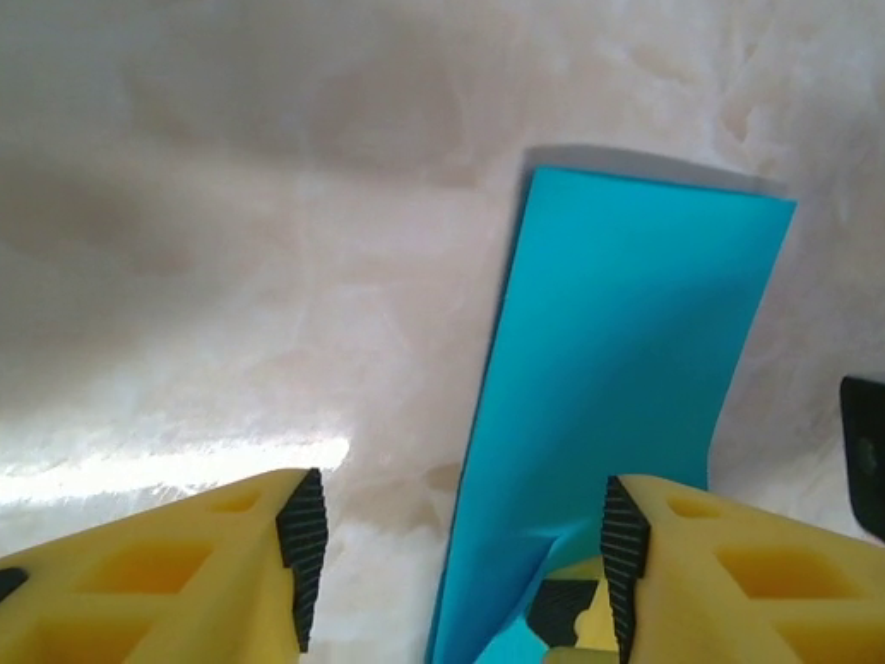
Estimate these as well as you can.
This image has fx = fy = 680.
Quick one: lateral offset from the jaws to the teal sheet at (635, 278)? Use a full sentence.
I need to move sideways to line up with the teal sheet, and the move is 0.043 metres right.
In the approach direction, what's the distance between the fingertips and the teal sheet? Use a full sentence.
The approach-axis offset between the TCP and the teal sheet is 0.082 metres.
